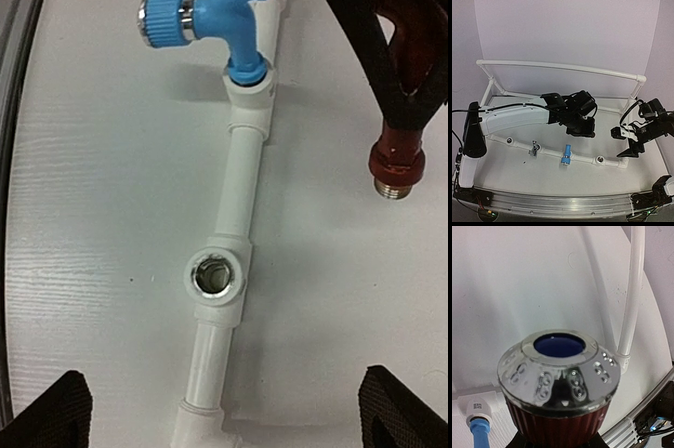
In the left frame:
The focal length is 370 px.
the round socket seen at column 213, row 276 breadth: 4 cm.
